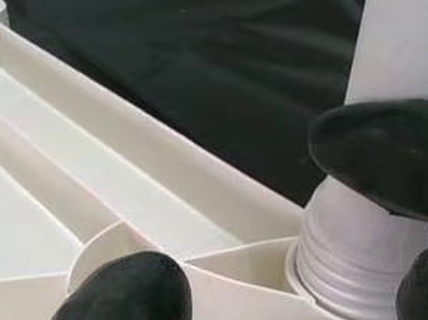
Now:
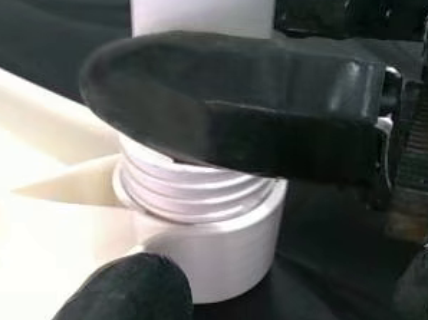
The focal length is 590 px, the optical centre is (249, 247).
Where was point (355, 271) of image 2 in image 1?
out of view
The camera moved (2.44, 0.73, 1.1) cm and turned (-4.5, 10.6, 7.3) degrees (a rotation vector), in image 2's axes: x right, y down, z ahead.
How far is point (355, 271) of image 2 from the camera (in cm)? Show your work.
Match in image 1: out of view, so can't triangulate
Depth by eye ~ 17.8 cm
